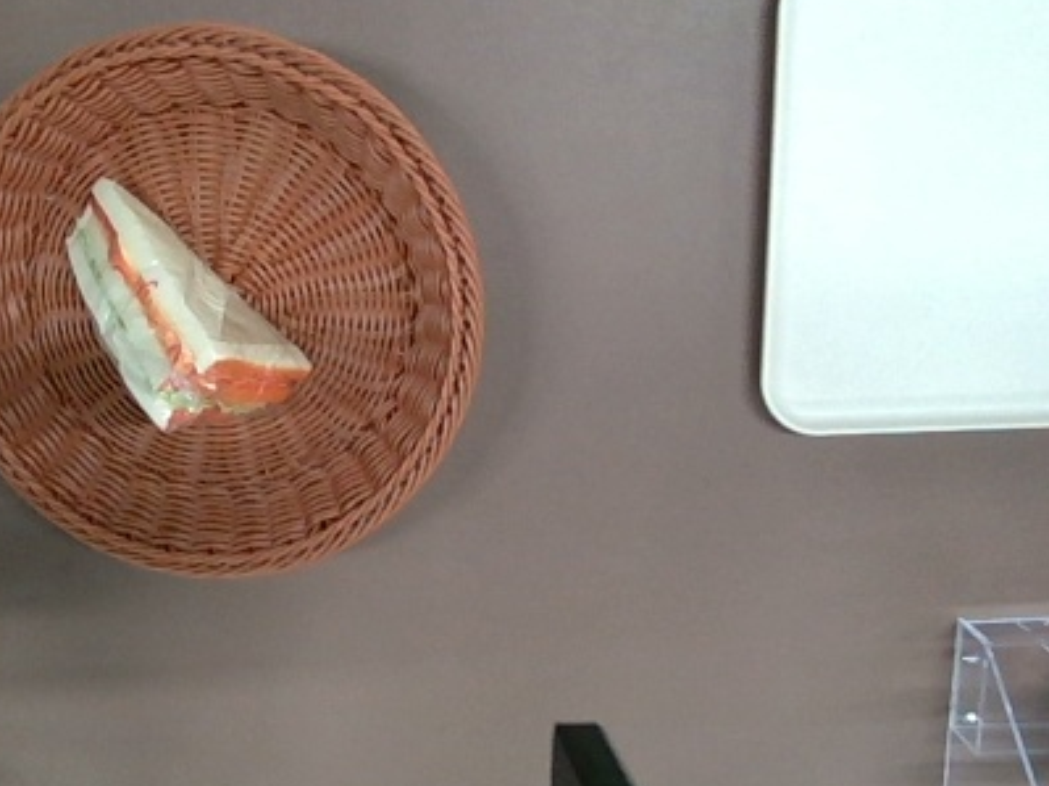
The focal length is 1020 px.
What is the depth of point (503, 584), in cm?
62.8
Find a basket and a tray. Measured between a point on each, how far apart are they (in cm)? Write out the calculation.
Basket: pixel (272, 159), depth ~ 55.3 cm
Tray: pixel (997, 219), depth ~ 55.6 cm
Offset across the image ~ 39.8 cm
Depth offset = 55.6 - 55.3 = 0.3 cm
Straight-line distance = sqrt(offset across the image**2 + depth offset**2) = sqrt(39.8**2 + 0.3**2) = 39.8 cm
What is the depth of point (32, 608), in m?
0.648
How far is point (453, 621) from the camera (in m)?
0.636
